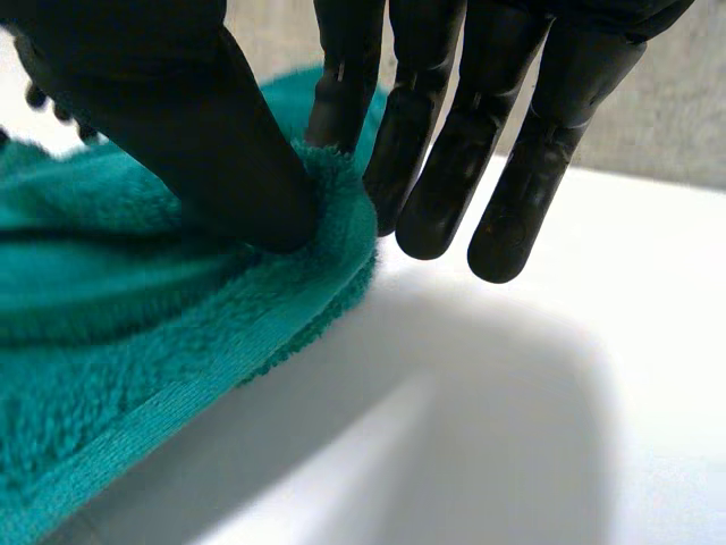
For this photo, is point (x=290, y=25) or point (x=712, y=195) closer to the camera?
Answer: point (x=712, y=195)
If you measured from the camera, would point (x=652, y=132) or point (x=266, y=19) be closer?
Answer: point (x=652, y=132)
